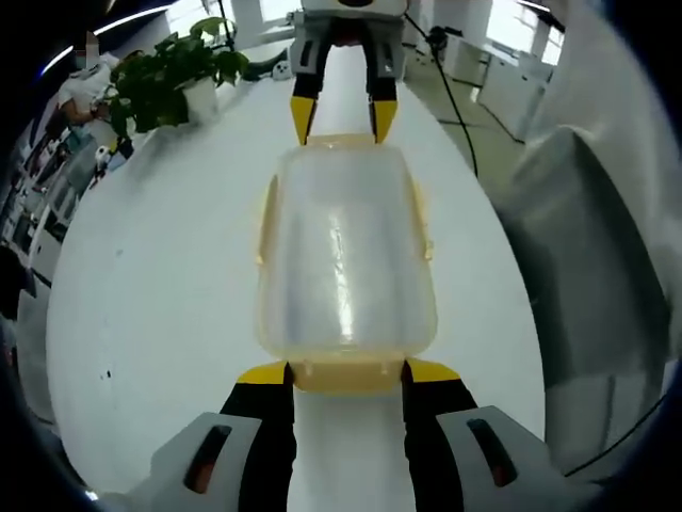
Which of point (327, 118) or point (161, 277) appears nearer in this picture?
point (161, 277)

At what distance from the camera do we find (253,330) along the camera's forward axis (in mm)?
199

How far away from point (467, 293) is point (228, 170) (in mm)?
369

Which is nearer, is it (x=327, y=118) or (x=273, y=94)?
(x=327, y=118)

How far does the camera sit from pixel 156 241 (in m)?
0.247

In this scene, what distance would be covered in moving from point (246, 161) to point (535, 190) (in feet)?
1.380

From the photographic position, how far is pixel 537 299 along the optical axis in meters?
0.214

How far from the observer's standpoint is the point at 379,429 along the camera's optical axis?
6.17 inches

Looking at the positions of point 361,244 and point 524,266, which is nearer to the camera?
point 361,244

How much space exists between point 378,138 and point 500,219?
21.0cm

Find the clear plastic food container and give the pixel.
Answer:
[343,256]

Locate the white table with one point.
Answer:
(149, 309)

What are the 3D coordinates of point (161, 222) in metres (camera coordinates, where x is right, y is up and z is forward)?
(-0.290, 0.054, 0.262)

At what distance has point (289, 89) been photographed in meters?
0.441

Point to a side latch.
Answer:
(266, 219)

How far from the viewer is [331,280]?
0.617 feet

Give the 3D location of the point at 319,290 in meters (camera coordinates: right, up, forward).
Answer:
(-0.023, -0.028, 0.184)

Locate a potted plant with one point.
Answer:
(171, 80)

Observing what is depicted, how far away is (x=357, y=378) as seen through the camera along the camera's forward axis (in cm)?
10.5

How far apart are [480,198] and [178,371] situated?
437mm

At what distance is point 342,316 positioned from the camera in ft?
0.580
